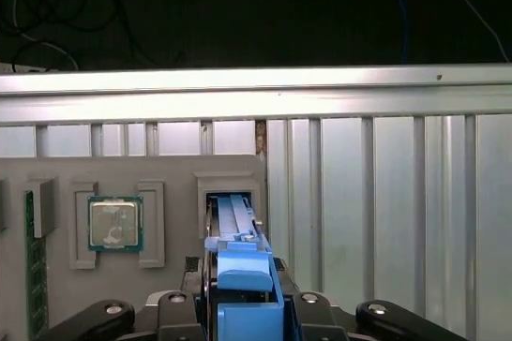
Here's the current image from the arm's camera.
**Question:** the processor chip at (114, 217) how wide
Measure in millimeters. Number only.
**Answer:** 34

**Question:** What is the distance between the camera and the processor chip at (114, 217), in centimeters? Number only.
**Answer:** 24.6

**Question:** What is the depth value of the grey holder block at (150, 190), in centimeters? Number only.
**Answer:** 25.2

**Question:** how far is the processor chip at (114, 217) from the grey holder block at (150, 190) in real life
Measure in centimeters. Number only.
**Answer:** 2.9

